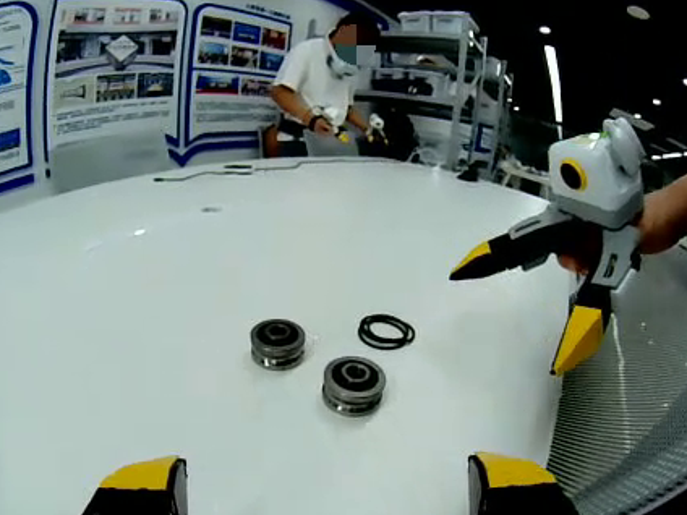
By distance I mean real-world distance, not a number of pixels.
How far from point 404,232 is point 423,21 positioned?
2.583 m

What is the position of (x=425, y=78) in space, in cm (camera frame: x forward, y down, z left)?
(242.9, -144.0, -65.8)

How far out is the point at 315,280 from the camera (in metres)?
0.379

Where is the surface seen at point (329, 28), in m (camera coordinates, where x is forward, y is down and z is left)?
(2.839, -2.272, 0.094)

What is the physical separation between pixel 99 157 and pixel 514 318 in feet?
3.924

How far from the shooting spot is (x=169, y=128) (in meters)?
2.098

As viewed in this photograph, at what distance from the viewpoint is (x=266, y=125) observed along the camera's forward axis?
9.170ft

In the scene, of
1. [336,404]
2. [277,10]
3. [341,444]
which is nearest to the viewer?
[341,444]

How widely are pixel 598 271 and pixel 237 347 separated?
0.912 ft

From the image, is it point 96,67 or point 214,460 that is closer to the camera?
point 214,460

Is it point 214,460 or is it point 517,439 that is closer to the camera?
point 214,460

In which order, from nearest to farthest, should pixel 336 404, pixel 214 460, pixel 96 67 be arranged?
pixel 214 460, pixel 336 404, pixel 96 67

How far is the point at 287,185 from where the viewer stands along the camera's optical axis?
2.875 feet

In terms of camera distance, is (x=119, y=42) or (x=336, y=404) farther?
(x=119, y=42)

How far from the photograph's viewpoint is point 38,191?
4.669ft

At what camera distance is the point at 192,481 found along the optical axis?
0.141 metres

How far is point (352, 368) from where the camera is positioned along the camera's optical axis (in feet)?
0.722

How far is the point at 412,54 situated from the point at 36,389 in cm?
339.0

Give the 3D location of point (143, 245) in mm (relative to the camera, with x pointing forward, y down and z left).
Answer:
(431, -25, 283)

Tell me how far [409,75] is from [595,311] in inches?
110.85

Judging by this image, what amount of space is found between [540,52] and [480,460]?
523.4 cm

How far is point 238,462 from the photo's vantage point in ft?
0.523

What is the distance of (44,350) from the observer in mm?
205
